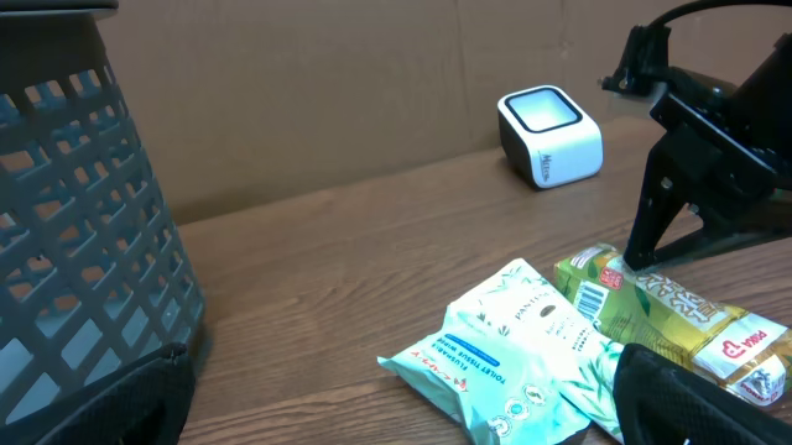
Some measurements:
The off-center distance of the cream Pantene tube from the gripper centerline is 87 millimetres to the right.
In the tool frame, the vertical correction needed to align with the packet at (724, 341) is 78 millimetres down.
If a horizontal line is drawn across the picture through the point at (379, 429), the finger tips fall above it.
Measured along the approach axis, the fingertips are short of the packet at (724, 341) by 93 millimetres.
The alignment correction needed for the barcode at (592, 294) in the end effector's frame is 139 millimetres to the right and 98 millimetres down.
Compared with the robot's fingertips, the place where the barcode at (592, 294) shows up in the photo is higher.
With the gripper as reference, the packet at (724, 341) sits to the right.
